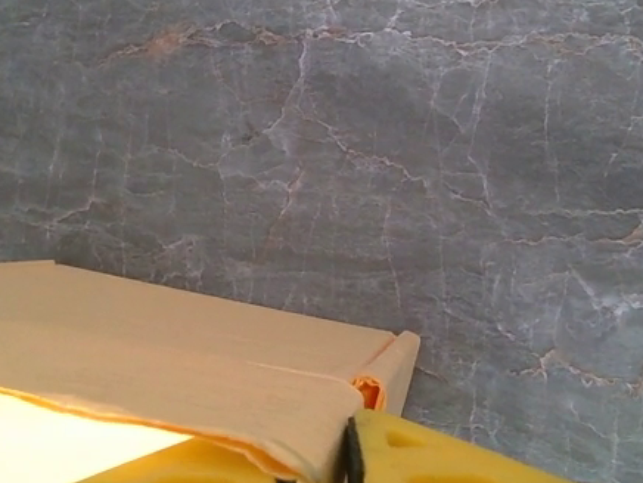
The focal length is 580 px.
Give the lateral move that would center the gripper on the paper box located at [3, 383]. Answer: 4.8 centimeters left
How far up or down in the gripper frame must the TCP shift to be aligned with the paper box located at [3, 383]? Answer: 1.3 centimeters up
